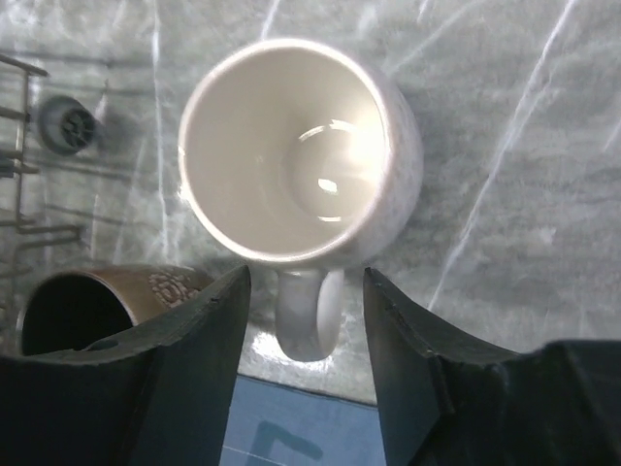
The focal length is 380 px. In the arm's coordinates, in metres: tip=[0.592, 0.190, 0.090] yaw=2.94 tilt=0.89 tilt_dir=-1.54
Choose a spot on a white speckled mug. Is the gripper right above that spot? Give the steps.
White speckled mug: pixel (301, 148)
Spot straight below the gripper: (304, 278)
Error right in the picture: about -0.012 m
Error up in the picture: about 0.057 m
Picture right, in the arm's axes = (cos(yaw), sin(yaw)) = (cos(2.94), sin(2.94)) = (-0.980, 0.200)
Picture up, in the arm's axes = (-sin(yaw), cos(yaw)) = (-0.200, -0.980)
Move = error right * picture right + error up * picture up = -0.012 * (-0.980, 0.200) + 0.057 * (-0.200, -0.980) = (0.000, -0.058) m
New position = tip + move = (0.592, 0.190) + (0.000, -0.058) = (0.592, 0.132) m
Length of the move = sqrt(0.000^2 + (-0.058)^2) = 0.058 m
Lined up (within 0.02 m)? 0.058 >= 0.02, so no
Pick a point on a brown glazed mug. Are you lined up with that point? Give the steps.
Brown glazed mug: pixel (76, 308)
Spot straight below the gripper: (304, 278)
Error right in the picture: about -0.114 m
Error up in the picture: about -0.019 m
Picture right, in the arm's axes = (cos(yaw), sin(yaw)) = (cos(2.94), sin(2.94)) = (-0.980, 0.200)
Picture up, in the arm's axes = (-sin(yaw), cos(yaw)) = (-0.200, -0.980)
Move = error right * picture right + error up * picture up = -0.114 * (-0.980, 0.200) + (-0.019) * (-0.200, -0.980) = (0.116, -0.004) m
New position = tip + move = (0.592, 0.190) + (0.116, -0.004) = (0.708, 0.186) m
Length of the move = sqrt(0.116^2 + (-0.004)^2) = 0.116 m
Lined up (within 0.02 m)? 0.116 >= 0.02, so no
